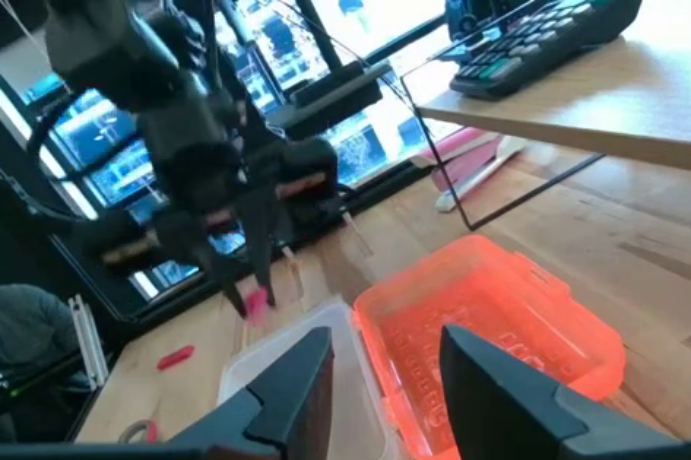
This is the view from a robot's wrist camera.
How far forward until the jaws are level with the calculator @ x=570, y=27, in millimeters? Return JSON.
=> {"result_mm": 268}
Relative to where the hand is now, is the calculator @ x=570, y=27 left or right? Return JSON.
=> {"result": "right"}
